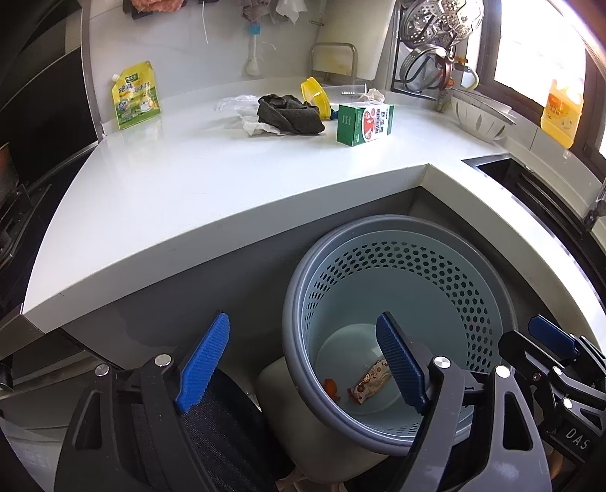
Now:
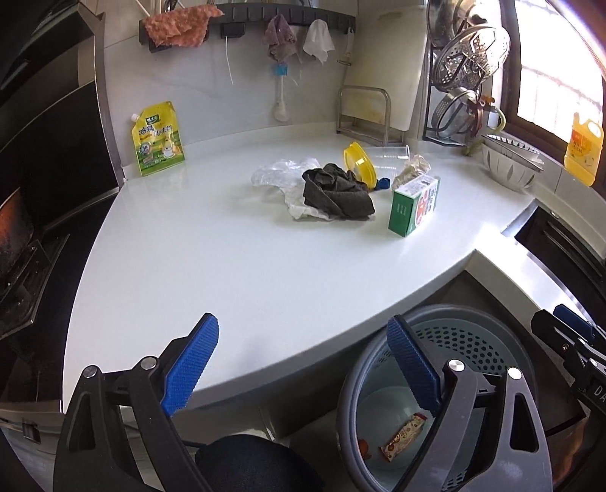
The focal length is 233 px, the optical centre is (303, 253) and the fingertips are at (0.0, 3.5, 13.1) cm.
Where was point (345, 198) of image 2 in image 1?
[294, 113]
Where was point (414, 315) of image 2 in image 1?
[361, 222]
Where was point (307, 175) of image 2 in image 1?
[262, 99]
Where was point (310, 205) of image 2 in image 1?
[262, 122]
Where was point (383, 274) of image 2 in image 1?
[322, 167]
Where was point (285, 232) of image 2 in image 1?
[238, 143]
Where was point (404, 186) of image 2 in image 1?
[349, 103]
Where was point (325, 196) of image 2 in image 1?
[276, 112]
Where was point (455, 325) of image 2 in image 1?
[413, 240]
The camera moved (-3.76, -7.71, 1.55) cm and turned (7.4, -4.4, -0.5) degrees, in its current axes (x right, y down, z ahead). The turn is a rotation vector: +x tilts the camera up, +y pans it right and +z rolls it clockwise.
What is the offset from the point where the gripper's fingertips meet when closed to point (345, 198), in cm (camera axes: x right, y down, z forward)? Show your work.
Match in image 1: (294, 113)
Lens distortion: too large to triangulate
Estimated depth ≈ 25.6 cm
Right of the camera ≈ 4.8 cm
Down from the camera ≈ -6.2 cm
From the fingertips = (right, down, depth) - fingertips = (4.8, -6.2, 25.6) - (0.0, 3.5, 13.1) = (4.8, -9.7, 12.5) cm
Between the fingers? no
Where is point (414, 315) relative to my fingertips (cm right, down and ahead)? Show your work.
Match in image 1: (361, 222)
Lens distortion: too large to triangulate
Estimated depth ≈ 24.6 cm
Right of the camera ≈ 13.2 cm
Down from the camera ≈ 7.4 cm
From the fingertips = (right, down, depth) - fingertips = (13.2, 7.4, 24.6) - (0.0, 3.5, 13.1) = (13.2, 3.9, 11.5) cm
Between the fingers? no
